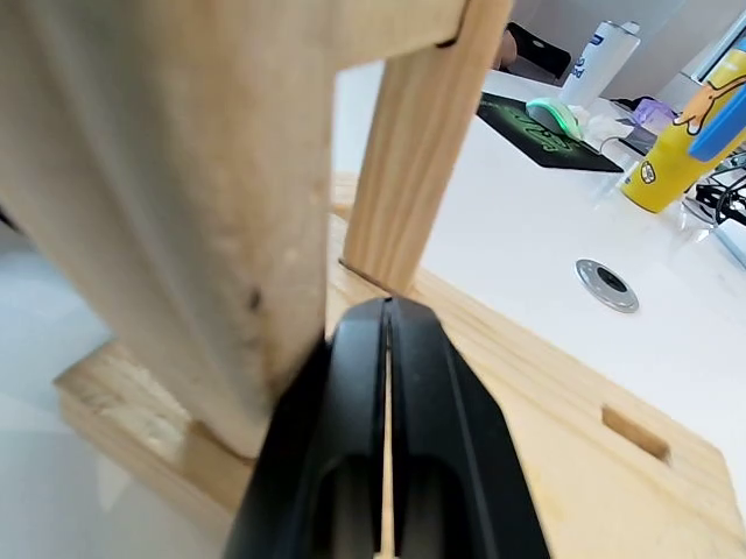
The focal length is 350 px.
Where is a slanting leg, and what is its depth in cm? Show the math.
Pixel: (428, 98)
Edges: (375, 117), (459, 148)
Span in the image = sqrt((459 - 375)^2 + (148 - 117)^2) = 90 px
Real span: about 3.4 cm
Distance = focal length * real span / span in the image = 350 * 3.4 / 90 = 13.2 cm
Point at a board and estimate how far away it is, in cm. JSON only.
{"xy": [625, 483], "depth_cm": 14.0}
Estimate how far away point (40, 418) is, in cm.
11.0
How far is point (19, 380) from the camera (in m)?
0.114
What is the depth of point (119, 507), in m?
0.103
